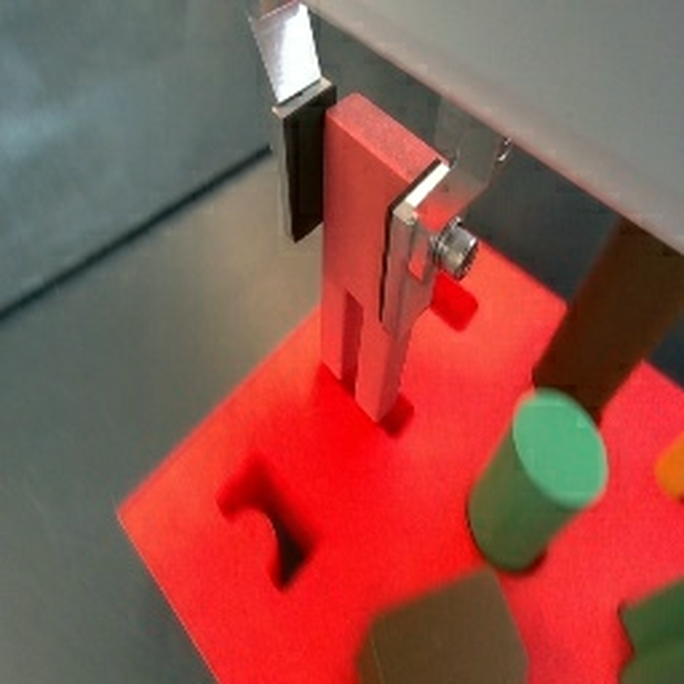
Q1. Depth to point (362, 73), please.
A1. 0.373m.

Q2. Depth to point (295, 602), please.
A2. 0.160m.

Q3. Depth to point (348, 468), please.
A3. 0.189m.

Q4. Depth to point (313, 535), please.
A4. 0.180m.

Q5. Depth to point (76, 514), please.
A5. 0.220m.

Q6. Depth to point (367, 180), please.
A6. 0.130m.

